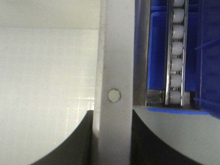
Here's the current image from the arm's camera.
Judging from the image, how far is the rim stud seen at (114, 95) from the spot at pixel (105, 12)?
approx. 0.042 m
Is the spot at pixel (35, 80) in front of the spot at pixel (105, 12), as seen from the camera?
no
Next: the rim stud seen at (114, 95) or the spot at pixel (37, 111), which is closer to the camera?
the rim stud seen at (114, 95)
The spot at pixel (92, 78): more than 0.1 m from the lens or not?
yes
